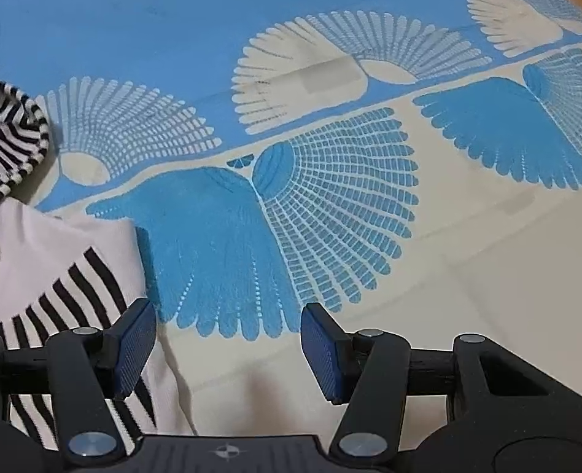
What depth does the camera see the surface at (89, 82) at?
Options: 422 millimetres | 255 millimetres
422 millimetres

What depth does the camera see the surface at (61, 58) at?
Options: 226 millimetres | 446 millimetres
446 millimetres

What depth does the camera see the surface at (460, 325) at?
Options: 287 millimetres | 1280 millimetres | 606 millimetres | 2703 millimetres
287 millimetres

